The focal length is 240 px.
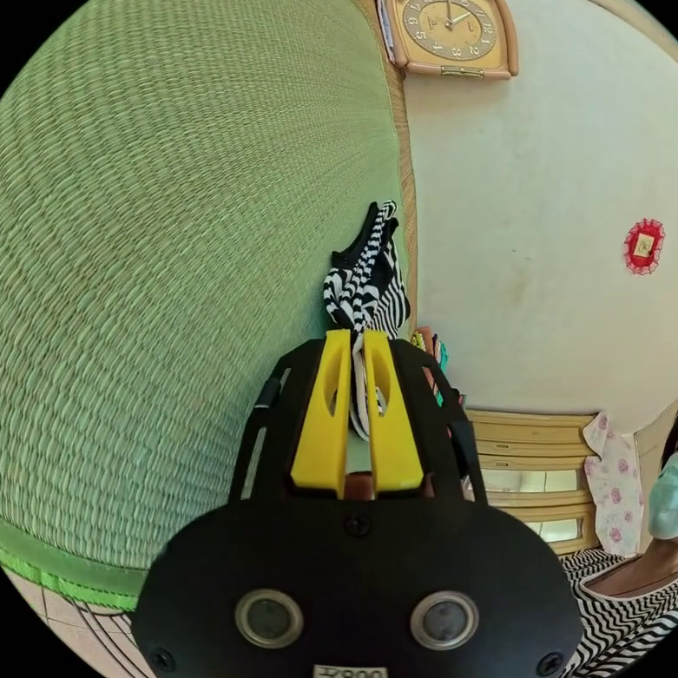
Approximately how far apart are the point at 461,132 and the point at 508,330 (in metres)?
0.884

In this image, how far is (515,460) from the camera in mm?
1230

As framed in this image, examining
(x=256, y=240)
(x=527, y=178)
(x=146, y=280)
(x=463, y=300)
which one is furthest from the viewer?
(x=463, y=300)

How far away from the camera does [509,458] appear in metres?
1.252

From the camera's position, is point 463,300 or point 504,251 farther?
point 463,300

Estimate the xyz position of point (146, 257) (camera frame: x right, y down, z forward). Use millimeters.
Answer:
(-71, -29, 71)

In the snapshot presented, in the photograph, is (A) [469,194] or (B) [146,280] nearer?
(B) [146,280]

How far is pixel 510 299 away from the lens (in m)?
0.880

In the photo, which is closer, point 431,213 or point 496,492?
point 431,213

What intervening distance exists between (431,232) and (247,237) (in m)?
0.852

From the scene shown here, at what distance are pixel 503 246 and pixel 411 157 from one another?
457 mm

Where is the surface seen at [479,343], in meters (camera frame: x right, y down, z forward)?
(0.720, 0.021, 1.128)

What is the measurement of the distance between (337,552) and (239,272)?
4.74 inches

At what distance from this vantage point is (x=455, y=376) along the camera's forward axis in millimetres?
1398

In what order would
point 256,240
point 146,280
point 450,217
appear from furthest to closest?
1. point 450,217
2. point 256,240
3. point 146,280

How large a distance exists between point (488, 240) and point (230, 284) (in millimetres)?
923

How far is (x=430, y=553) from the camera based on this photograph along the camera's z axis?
0.038 m

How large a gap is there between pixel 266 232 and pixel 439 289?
0.982 meters

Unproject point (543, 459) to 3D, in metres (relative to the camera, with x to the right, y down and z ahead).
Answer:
(1.358, 0.820, 1.159)

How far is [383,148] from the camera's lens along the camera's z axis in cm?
34.9

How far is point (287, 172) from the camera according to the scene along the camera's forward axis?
144 mm

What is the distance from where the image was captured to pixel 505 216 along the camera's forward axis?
0.647 meters

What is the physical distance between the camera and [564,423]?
1.241 m
